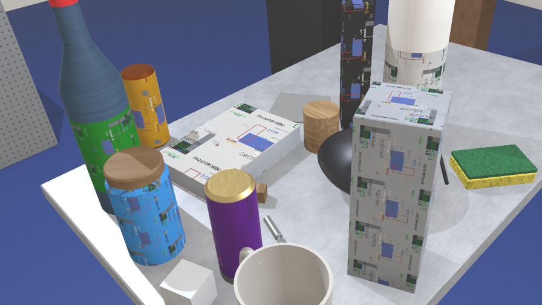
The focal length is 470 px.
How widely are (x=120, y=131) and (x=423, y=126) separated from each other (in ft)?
1.218

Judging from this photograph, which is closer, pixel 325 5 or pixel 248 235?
pixel 248 235

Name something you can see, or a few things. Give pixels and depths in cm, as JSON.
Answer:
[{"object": "sponge", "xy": [492, 166], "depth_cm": 64.1}, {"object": "mug", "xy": [283, 276], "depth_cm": 46.6}, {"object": "box", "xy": [394, 181], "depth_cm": 43.6}, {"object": "can", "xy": [146, 104], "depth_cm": 72.9}]

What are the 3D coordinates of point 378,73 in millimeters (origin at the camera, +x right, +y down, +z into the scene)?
(218, -161, 948)

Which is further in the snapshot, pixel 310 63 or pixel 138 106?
pixel 310 63

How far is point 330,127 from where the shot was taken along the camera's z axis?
0.708m

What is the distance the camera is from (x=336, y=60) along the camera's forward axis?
101.1 cm

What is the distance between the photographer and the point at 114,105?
1.860 feet

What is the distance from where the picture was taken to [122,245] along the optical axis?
602 millimetres

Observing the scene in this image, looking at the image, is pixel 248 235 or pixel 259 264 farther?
pixel 248 235

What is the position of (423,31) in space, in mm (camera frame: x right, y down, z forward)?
(206, -163, 631)

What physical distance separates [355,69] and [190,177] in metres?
0.303

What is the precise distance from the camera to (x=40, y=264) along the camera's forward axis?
1.692 metres

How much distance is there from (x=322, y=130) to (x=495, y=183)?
0.823ft

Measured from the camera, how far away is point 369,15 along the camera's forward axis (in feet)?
2.211

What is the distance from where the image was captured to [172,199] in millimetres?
539

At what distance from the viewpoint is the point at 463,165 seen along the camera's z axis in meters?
0.648

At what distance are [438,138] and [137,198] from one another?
0.311m
